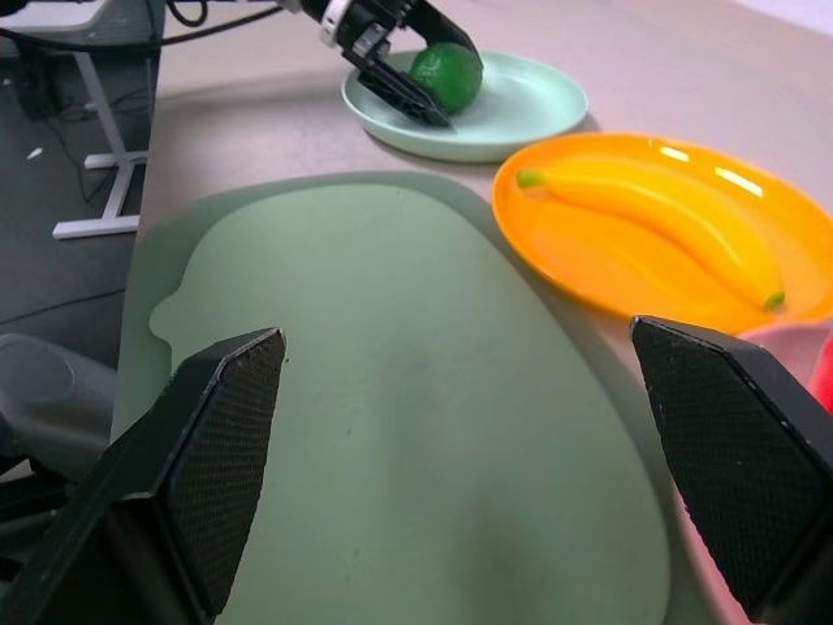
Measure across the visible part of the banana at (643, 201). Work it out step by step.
Real size ≈ 14.3 cm
Edge pixels: (563, 160), (779, 270)
Size in the image = √((779 − 563)² + (270 − 160)²) = 242 px
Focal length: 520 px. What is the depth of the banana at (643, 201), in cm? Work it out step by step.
Distance = focal length × real size ÷ size in the image = 520 × 14.3 ÷ 242 = 30.7 cm
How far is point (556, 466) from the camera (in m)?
0.194
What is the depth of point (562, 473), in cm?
19.1
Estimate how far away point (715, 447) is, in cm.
7.4
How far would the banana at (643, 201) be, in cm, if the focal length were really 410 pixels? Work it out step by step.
Distance = focal length × real size ÷ size in the image = 410 × 14.3 ÷ 242 = 24.2 cm
